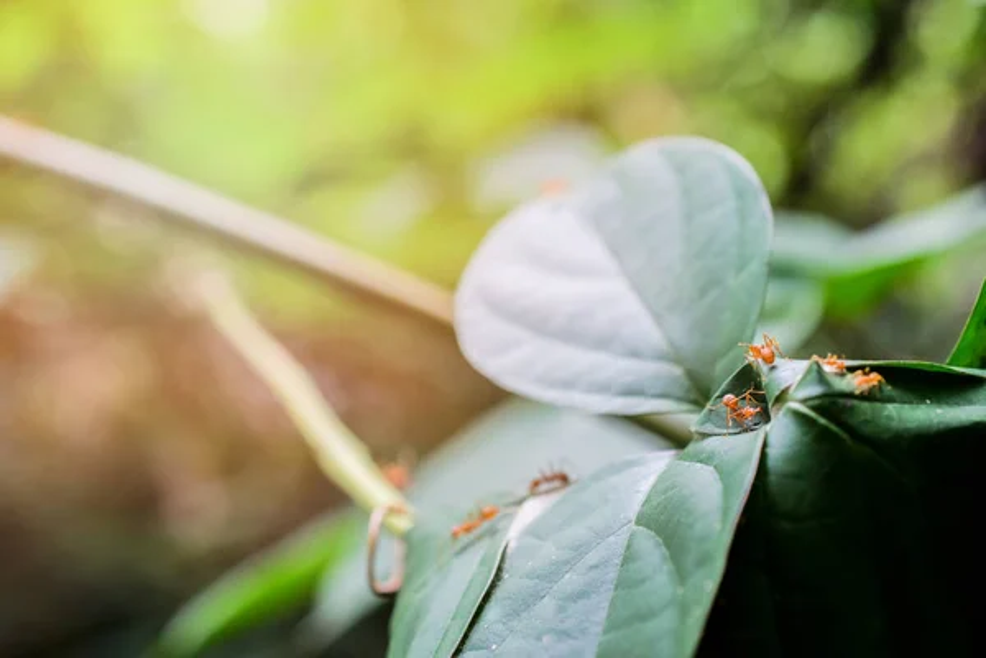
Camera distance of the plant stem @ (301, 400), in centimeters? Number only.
27.5
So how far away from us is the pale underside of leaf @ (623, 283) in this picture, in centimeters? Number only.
19.7
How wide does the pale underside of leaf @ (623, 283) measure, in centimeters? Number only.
5.3
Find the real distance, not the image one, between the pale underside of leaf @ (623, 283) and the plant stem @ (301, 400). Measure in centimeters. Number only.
10.4
